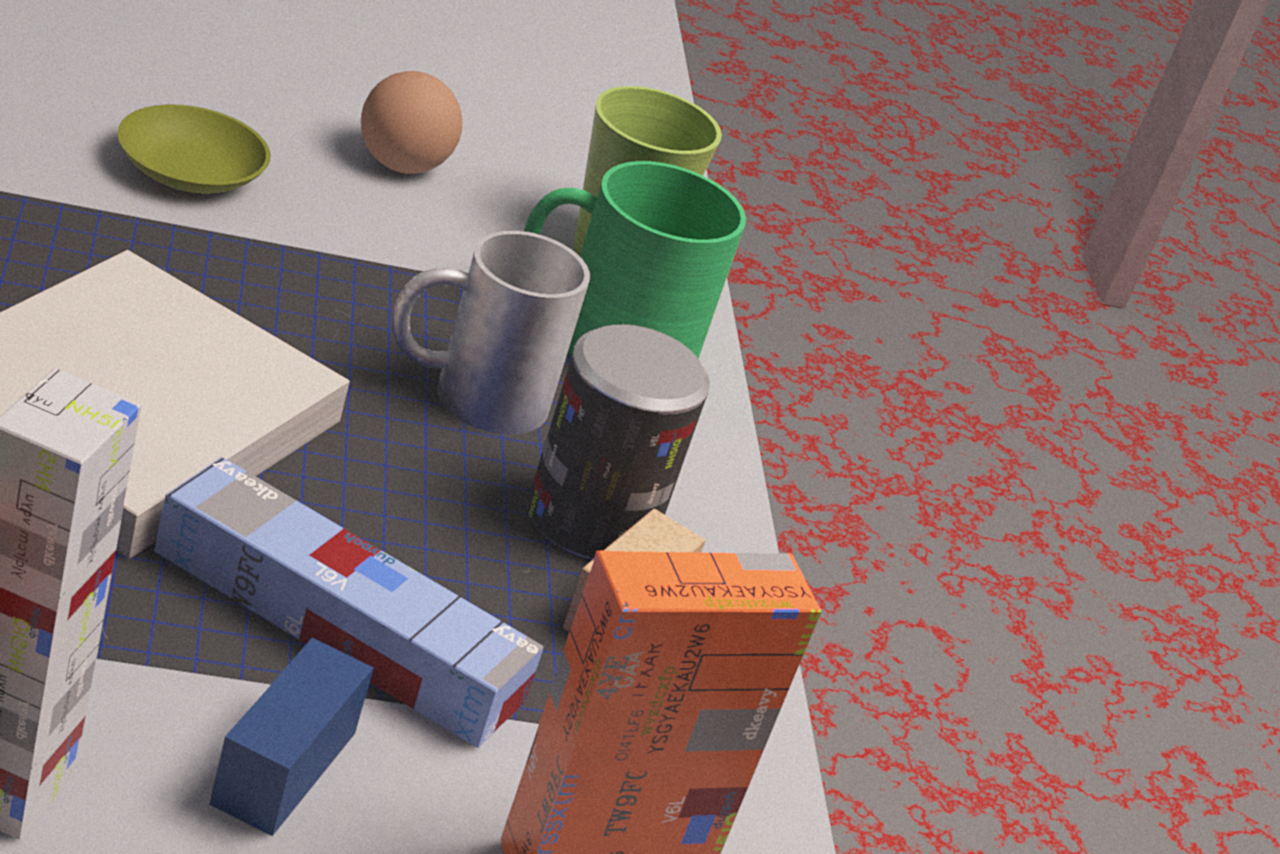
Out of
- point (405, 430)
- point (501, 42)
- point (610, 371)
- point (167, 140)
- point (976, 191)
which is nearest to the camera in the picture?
point (610, 371)

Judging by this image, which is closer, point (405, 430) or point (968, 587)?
point (405, 430)

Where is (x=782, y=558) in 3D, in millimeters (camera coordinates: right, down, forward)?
(61, 56, 964)

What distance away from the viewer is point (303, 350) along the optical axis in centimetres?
130.0

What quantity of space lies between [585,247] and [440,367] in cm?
12.6

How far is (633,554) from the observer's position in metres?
0.94

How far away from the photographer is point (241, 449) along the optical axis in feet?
3.82

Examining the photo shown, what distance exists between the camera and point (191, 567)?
3.663ft

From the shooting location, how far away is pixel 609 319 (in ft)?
4.40

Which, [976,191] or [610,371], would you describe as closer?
[610,371]

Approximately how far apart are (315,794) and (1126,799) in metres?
1.53

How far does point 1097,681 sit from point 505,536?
4.800 feet

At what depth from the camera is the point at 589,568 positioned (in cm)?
114.0

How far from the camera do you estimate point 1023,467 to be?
2.85m

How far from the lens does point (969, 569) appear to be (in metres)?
2.64

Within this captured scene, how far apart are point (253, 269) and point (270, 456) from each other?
194 millimetres

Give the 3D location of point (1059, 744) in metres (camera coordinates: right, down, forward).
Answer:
(0.450, 0.340, 2.425)
